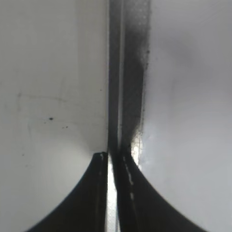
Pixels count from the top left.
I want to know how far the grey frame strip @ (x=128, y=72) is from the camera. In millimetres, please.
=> Depth: 98 mm.
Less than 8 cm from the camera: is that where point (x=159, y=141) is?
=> No
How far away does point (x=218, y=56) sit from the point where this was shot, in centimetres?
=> The depth is 9.7 cm.
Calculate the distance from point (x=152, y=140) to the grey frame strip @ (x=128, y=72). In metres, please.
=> approx 0.034 m
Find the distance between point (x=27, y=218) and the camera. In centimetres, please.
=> The camera is 13.3 cm from point (x=27, y=218).
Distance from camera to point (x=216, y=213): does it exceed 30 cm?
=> No
